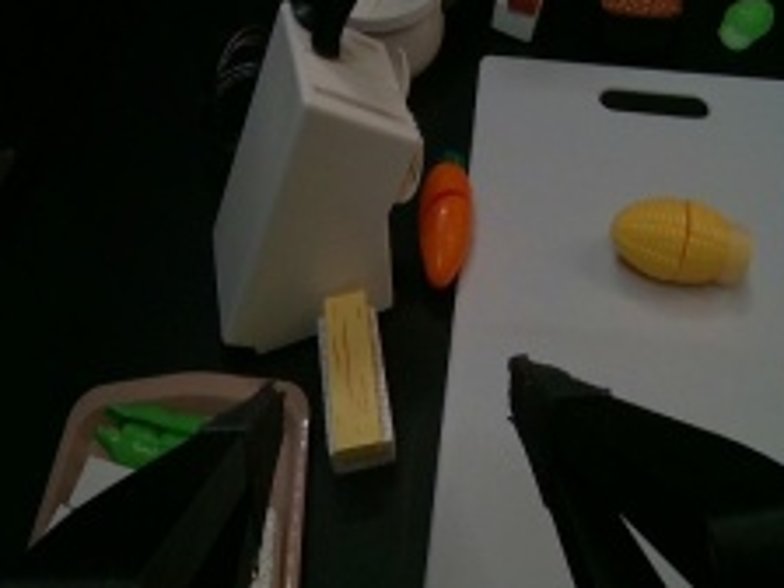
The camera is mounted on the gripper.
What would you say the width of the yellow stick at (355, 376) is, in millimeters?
It's about 32 millimeters across.
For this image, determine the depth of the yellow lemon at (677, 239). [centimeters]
Depth: 32.4 centimeters.
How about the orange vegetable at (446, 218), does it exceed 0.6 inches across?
Yes.
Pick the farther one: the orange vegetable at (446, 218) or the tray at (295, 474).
Probably the orange vegetable.
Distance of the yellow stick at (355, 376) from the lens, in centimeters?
It's roughly 30.1 centimeters from the lens.
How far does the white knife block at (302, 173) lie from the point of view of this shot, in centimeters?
Estimated at 26.6 centimeters.
